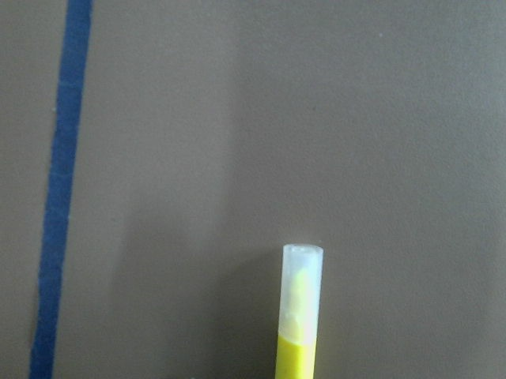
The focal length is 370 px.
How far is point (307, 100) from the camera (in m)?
0.146
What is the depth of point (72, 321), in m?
0.154
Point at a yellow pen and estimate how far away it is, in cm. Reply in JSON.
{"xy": [303, 260], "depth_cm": 14.2}
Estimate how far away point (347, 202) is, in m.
0.150
